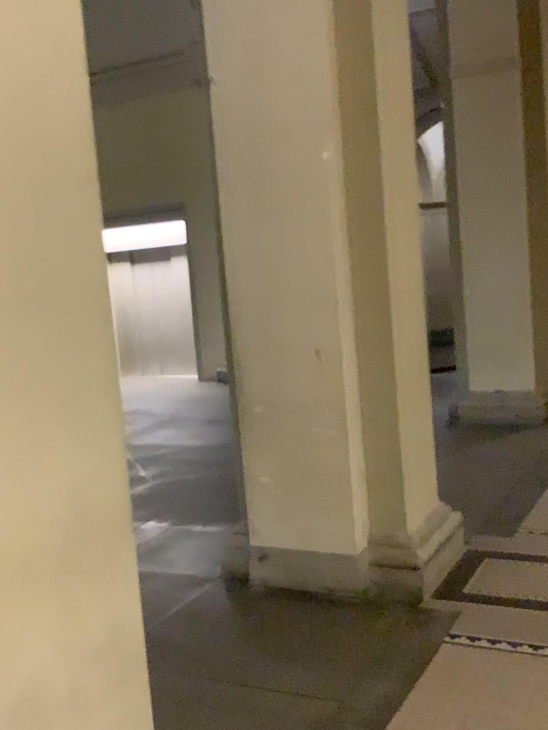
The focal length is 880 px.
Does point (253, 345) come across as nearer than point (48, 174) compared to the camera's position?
No

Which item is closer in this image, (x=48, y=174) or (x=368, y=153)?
(x=48, y=174)

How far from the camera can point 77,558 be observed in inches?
79.6

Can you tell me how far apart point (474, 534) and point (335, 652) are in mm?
1508

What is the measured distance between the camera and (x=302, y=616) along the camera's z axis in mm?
3972

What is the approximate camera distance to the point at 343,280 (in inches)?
158

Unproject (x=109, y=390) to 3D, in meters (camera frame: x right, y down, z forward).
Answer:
(-0.40, 0.06, 2.14)

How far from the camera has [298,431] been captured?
13.6 feet

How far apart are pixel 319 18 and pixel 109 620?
2792 mm

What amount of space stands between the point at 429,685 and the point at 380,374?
5.02 ft

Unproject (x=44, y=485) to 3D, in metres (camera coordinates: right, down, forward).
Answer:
(-0.51, 0.27, 1.93)

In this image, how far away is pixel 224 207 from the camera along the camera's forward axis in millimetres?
4129

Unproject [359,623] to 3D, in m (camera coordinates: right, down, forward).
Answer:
(0.37, 1.12, 3.84)

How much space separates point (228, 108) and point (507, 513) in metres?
2.70

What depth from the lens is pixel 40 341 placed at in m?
1.93

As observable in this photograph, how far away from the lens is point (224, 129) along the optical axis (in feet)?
13.3

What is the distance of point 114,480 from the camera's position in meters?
2.14

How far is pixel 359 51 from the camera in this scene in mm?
3927

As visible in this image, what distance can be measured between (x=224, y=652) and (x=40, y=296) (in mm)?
2185

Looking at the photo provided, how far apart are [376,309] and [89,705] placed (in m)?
2.57
